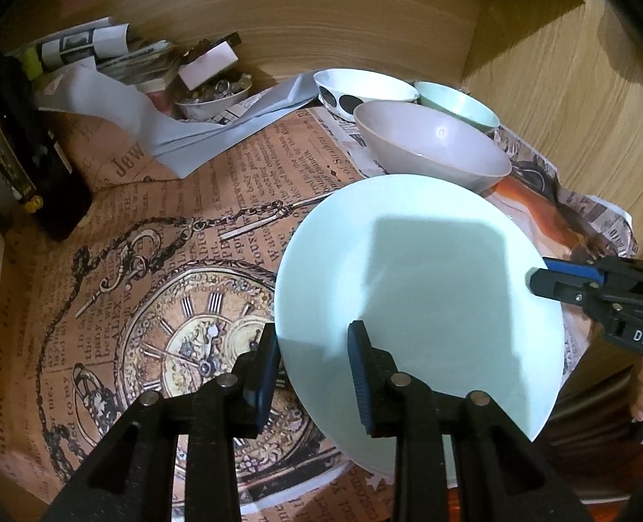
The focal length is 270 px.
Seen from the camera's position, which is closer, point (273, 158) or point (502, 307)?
point (502, 307)

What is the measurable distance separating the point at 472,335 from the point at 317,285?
10.3cm

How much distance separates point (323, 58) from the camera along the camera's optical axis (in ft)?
1.065

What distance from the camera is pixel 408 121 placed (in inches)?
10.11

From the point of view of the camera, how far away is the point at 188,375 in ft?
0.400

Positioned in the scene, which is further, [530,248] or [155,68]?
[155,68]

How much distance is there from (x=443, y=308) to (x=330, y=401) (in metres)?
0.093

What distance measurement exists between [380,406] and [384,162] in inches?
7.62

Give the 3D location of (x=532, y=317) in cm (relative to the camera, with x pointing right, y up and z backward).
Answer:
(14.1, -3.8, -13.3)

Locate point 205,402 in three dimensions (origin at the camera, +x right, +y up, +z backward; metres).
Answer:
(-0.034, -0.041, -0.064)

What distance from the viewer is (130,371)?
116 millimetres

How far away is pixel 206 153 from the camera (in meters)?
0.242

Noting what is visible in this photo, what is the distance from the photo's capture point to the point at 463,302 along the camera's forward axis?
0.505 ft

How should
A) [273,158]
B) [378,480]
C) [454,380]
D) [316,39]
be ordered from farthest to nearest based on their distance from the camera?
[316,39] > [273,158] > [454,380] > [378,480]

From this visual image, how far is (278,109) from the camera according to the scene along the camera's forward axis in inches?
11.67

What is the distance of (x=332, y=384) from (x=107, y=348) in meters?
0.141

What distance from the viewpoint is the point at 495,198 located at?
243 mm
